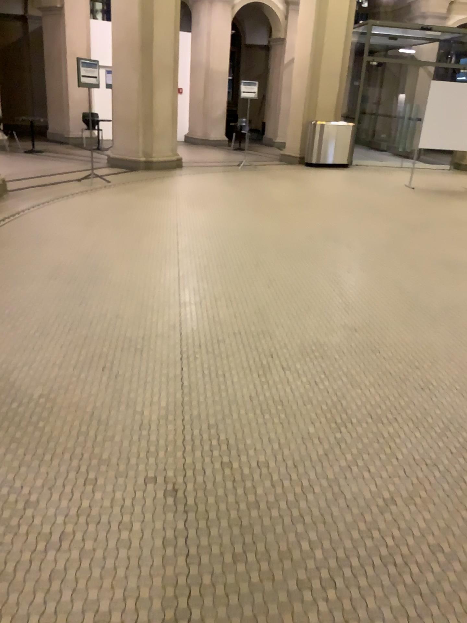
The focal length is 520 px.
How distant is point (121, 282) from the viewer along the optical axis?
4195 millimetres

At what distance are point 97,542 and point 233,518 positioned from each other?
489 millimetres

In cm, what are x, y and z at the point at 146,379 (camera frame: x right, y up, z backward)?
(-47, -41, -283)

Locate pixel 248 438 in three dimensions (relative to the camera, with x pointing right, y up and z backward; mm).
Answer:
(71, -613, -2396)

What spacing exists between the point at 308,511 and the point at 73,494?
35.5 inches

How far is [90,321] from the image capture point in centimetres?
348

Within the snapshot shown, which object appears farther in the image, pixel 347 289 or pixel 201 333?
pixel 347 289

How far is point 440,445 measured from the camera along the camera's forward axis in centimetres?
243

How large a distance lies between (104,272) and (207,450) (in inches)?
97.2

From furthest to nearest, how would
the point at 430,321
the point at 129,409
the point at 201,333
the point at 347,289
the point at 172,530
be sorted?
1. the point at 347,289
2. the point at 430,321
3. the point at 201,333
4. the point at 129,409
5. the point at 172,530

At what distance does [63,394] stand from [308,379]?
4.34 feet

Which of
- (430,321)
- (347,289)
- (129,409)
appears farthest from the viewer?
(347,289)

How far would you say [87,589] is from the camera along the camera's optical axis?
5.31ft

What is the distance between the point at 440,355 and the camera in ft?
10.9

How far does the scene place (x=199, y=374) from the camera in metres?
2.92

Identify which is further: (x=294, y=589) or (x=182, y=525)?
(x=182, y=525)

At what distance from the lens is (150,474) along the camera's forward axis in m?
2.12

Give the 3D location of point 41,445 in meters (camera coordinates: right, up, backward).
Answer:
(-0.82, -0.61, -2.25)

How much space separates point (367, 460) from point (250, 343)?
1222mm

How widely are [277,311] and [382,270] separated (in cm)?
154

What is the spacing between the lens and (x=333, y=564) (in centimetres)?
176

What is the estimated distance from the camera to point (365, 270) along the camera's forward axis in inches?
191

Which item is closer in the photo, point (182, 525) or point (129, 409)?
point (182, 525)
